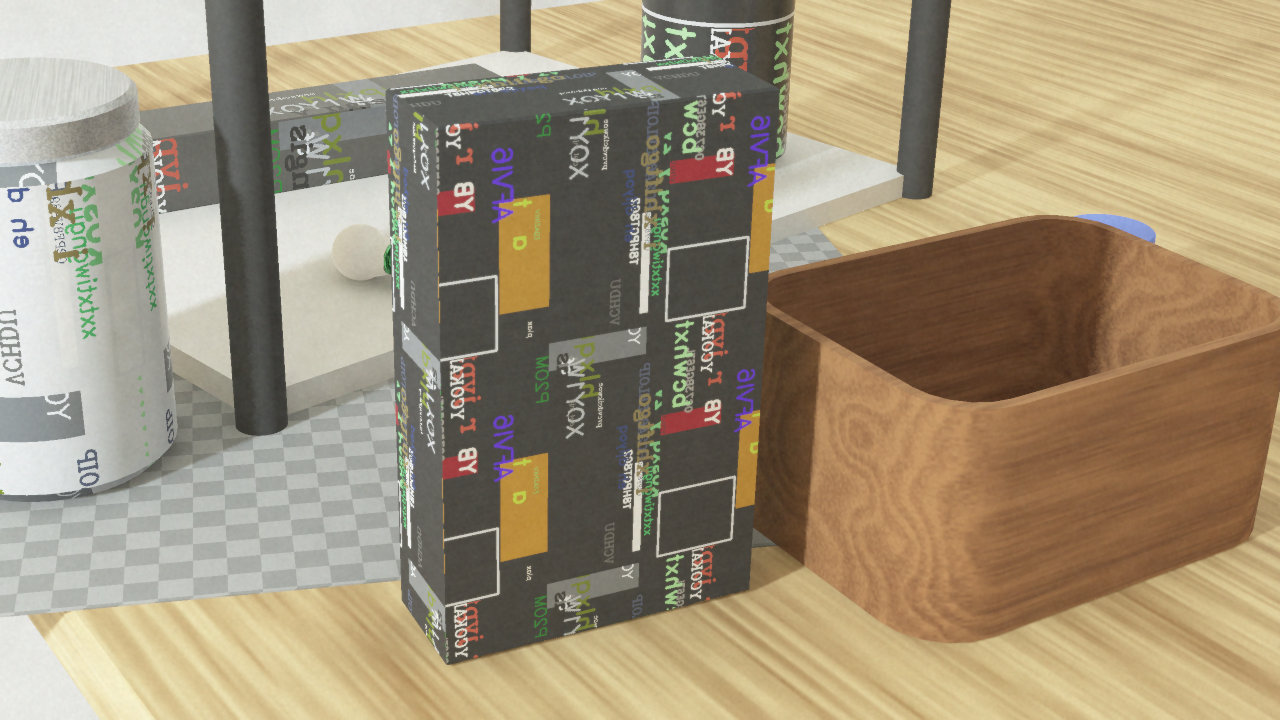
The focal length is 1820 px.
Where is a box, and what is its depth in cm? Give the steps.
Pixel: (577, 343)
Endpoints: (581, 68), (599, 626)
Size in pixels = √((599 − 581)² + (626 − 68)²) = 558 px
Actual size ≈ 17.0 cm
Depth = focal length × actual size / size in pixels = 1820 × 17.0 / 558 = 55.4 cm
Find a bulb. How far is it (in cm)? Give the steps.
Pixel: (362, 252)
Endpoints: (361, 224), (361, 280)
Size in pixels = 280 − 224 = 56 px
Actual size ≈ 2.4 cm
Depth = focal length × actual size / size in pixels = 1820 × 2.4 / 56 = 78.0 cm
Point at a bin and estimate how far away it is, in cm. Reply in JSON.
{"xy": [1027, 468], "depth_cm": 54.1}
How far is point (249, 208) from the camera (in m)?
0.635
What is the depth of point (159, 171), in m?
0.839
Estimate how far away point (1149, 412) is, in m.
0.564
